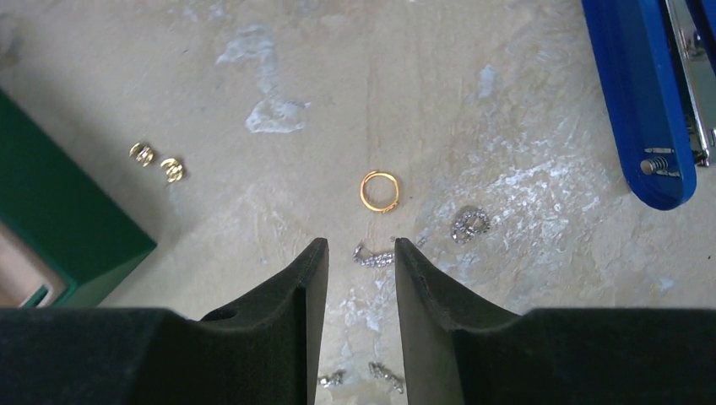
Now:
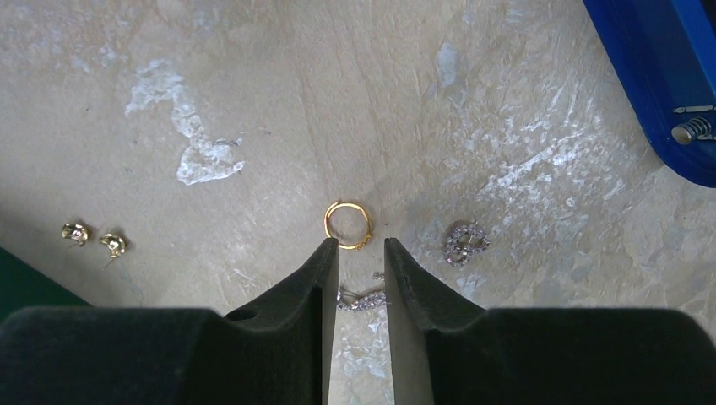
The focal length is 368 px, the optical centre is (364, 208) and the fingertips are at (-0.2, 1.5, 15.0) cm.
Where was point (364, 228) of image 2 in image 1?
[392, 197]
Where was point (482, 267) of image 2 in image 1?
[479, 248]
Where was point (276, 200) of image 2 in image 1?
[325, 159]
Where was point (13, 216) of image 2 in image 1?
[89, 128]
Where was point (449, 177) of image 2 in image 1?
[469, 169]
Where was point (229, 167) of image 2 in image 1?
[292, 124]
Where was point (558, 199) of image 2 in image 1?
[548, 203]
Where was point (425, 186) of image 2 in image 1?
[449, 172]
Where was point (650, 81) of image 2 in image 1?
[631, 125]
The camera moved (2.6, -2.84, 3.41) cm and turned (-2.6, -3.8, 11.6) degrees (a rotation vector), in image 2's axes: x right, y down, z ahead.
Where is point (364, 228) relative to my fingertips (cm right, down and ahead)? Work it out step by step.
In image 1: (392, 197)
Lens distortion: small
With the camera's turn undone = (392, 197) rotated by (2.6, 3.8, -11.6) degrees = (412, 172)
Shift in y = 172 - 228 = -56 px
Pixels from centre = 172 - 208 = -36 px
Depth = (focal length * move down - pixels from centre * move ahead) / shift = (368 * (-2.84) - (-36) * 3.41) / (-56) = (-1045.12 - (-122.76)) / (-56) = -922.36 / (-56) = 16.5 cm
Right of the camera = (x - centre x) * depth / focal length = (364 - 364) * 16.5 / 368 = 0.0 cm
Down from the camera = (y - centre y) * depth / focal length = (228 - 208) * 16.5 / 368 = 0.9 cm
From the fingertips = (right, down, depth) - fingertips = (0.0, 0.9, 16.5) - (-0.2, 1.5, 15.0) = (0.2, -0.6, 1.5) cm
Would the fingertips close on that exact spot? maybe
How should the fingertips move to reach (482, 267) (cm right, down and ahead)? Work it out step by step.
In image 1: (479, 248)
Lens distortion: small
With the camera's turn undone = (479, 248) rotated by (2.6, 3.8, -11.6) degrees = (510, 205)
Shift in y = 205 - 267 = -62 px
Pixels from centre = 205 - 208 = -3 px
Depth = (focal length * move down - pixels from centre * move ahead) / shift = (368 * (-2.84) - (-3) * 3.41) / (-62) = (-1045.12 - (-10.23)) / (-62) = -1034.89 / (-62) = 16.7 cm
Right of the camera = (x - centre x) * depth / focal length = (482 - 364) * 16.7 / 368 = 5.4 cm
Down from the camera = (y - centre y) * depth / focal length = (267 - 208) * 16.7 / 368 = 2.7 cm
From the fingertips = (right, down, depth) - fingertips = (5.4, 2.7, 16.7) - (-0.2, 1.5, 15.0) = (5.6, 1.2, 1.7) cm
Would the fingertips close on that exact spot? no
